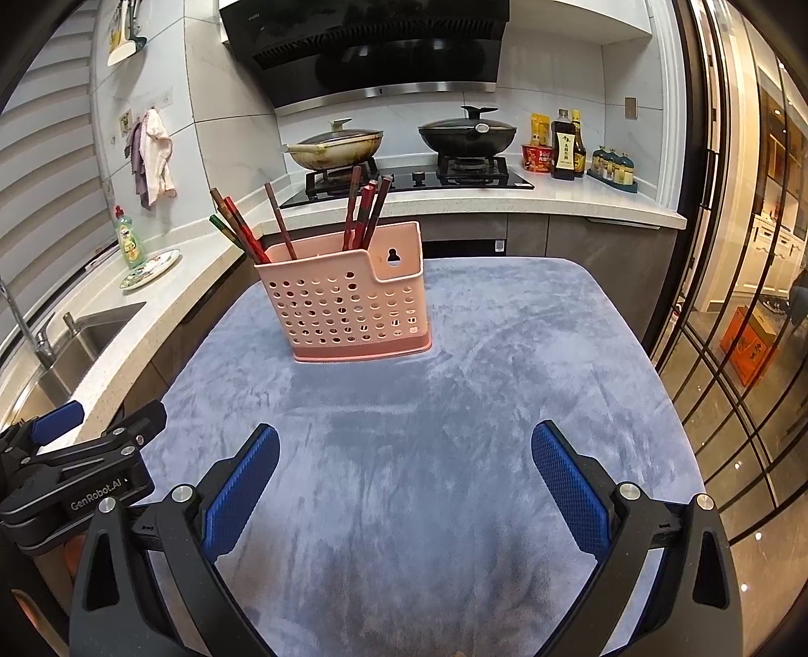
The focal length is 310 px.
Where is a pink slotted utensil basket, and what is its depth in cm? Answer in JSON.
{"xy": [341, 304], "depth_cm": 34.1}
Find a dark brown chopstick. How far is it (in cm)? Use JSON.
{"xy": [385, 183], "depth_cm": 24.8}
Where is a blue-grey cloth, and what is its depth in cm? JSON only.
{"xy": [405, 525], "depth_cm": 22.7}
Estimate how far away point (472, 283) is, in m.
0.500
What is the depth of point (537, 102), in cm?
94.0
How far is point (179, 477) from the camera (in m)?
0.268
